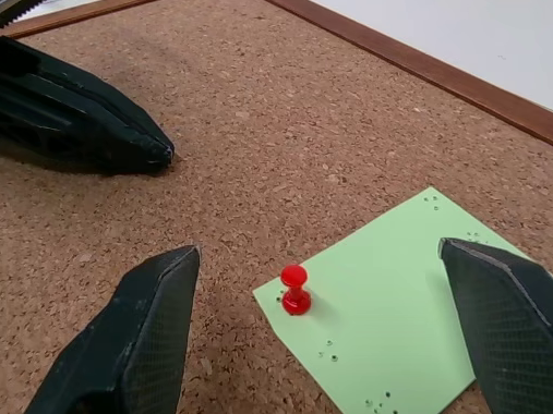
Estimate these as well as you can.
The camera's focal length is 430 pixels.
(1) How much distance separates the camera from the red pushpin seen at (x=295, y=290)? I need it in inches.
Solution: 4.4
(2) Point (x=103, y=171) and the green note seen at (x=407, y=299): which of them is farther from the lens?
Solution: point (x=103, y=171)
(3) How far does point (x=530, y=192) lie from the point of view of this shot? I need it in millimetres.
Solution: 147
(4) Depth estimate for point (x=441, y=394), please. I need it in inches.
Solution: 3.9
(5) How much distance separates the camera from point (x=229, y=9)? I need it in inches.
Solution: 10.4
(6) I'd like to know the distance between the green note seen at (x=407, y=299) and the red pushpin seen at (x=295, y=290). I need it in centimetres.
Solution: 3.2
